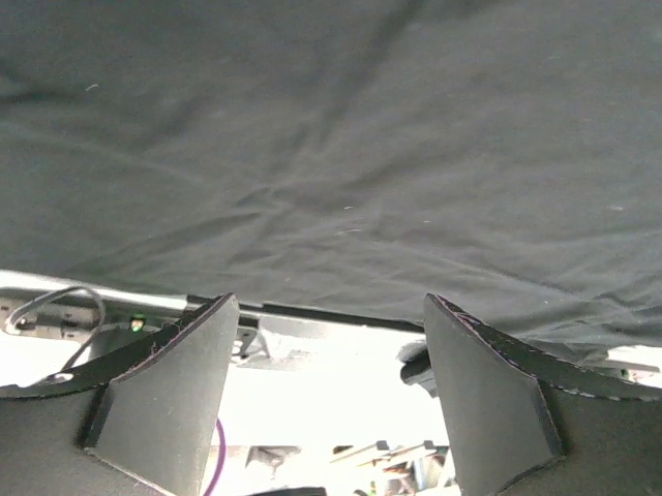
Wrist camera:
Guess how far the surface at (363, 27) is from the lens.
Approximately 6 inches.
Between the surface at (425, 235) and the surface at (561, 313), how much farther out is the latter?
Approximately 5 inches.
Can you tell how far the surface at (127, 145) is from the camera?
Approximately 8 inches.
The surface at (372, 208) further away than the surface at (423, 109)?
Yes.
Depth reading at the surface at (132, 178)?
Approximately 8 inches.
